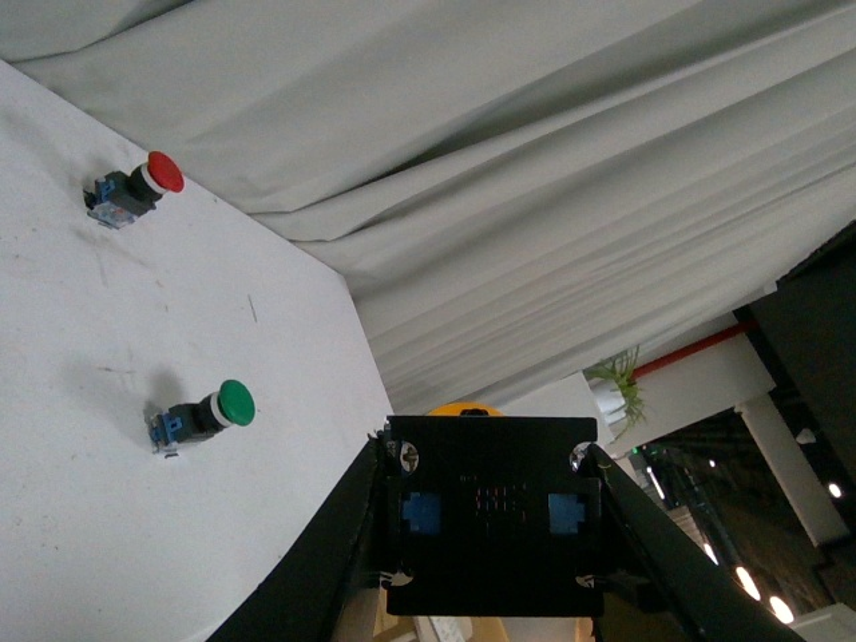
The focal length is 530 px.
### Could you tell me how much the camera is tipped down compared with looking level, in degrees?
11°

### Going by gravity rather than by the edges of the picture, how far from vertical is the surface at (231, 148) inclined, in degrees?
5°

